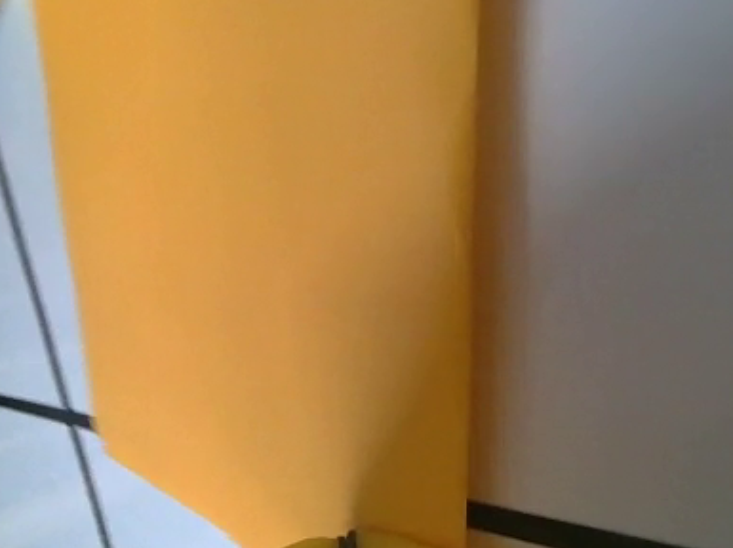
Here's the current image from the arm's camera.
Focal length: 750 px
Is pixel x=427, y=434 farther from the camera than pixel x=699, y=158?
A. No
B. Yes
B.
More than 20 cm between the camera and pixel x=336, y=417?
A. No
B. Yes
A.
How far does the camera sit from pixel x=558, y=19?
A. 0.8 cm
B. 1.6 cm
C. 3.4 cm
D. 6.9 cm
D.
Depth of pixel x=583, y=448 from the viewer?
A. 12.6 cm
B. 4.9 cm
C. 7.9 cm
C.
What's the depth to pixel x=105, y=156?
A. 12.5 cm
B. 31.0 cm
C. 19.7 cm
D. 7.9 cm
A.
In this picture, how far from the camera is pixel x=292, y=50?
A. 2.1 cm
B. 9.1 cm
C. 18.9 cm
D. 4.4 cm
B.
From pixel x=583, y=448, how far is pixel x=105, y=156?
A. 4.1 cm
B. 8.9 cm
B.
